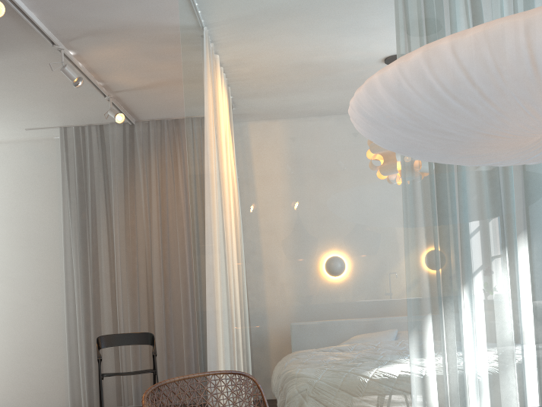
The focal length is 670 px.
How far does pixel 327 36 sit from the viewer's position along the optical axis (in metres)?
3.56

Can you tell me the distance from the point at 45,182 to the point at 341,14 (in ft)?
14.3

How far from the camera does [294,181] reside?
11.4 feet

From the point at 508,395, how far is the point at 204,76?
87.9 inches

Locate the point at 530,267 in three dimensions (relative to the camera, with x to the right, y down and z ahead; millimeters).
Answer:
(1298, 319, 3345)

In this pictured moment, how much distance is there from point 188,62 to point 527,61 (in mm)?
2175

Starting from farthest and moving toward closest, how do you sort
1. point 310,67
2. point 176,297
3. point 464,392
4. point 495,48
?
point 176,297, point 310,67, point 464,392, point 495,48

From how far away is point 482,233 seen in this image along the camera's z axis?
11.1 ft

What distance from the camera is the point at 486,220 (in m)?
3.39

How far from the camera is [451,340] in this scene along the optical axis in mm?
3314

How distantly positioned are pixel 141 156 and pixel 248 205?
3312 mm

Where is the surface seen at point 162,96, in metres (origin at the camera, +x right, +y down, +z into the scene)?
(-0.94, -0.91, 5.93)

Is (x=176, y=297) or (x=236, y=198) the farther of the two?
(x=176, y=297)

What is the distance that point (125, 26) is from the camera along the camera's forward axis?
175 inches

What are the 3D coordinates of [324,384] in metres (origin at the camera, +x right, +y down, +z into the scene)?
(0.27, 0.91, 3.31)

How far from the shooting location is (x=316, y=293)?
3380 mm

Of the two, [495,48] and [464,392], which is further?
[464,392]

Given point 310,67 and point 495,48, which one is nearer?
point 495,48

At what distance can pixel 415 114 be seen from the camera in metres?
2.05

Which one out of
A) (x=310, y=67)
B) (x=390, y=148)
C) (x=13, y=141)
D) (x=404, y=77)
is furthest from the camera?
(x=13, y=141)

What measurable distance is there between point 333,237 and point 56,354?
4.32 meters

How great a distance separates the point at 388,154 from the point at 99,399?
11.7ft

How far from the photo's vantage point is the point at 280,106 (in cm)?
352
